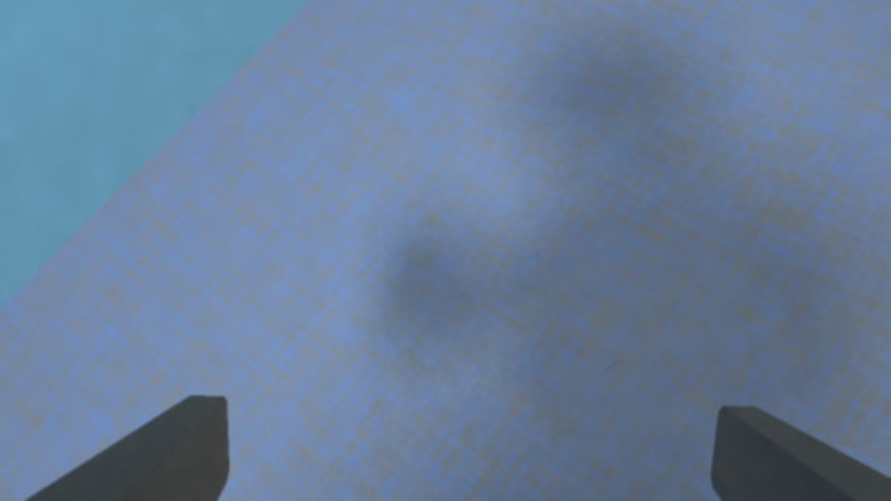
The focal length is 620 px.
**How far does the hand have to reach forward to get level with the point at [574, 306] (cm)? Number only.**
8.9

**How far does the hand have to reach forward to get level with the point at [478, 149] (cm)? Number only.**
13.6

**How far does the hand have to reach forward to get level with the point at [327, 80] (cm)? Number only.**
17.7

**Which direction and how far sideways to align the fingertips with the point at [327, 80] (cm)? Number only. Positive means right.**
-5.3

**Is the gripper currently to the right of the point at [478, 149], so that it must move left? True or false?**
false

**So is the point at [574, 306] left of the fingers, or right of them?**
right

